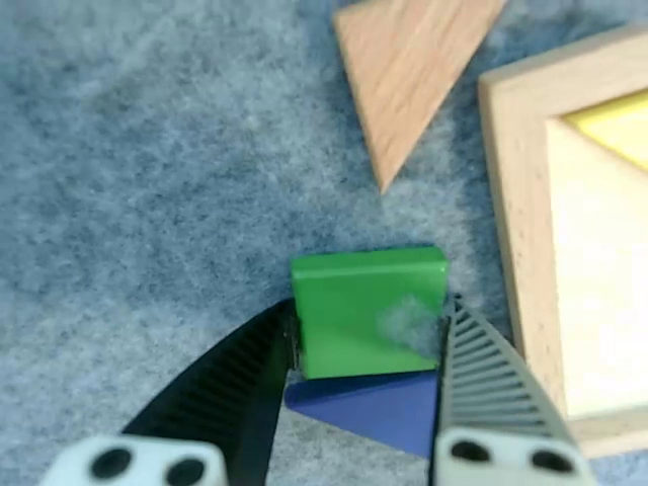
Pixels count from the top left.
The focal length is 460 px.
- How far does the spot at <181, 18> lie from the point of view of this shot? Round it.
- About 8 cm.
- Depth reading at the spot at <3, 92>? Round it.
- 8 cm from the camera.
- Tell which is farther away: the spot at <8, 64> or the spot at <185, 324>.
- Probably the spot at <185, 324>.
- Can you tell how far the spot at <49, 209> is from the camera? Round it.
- Roughly 10 cm.
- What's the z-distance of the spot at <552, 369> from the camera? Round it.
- Around 12 cm.
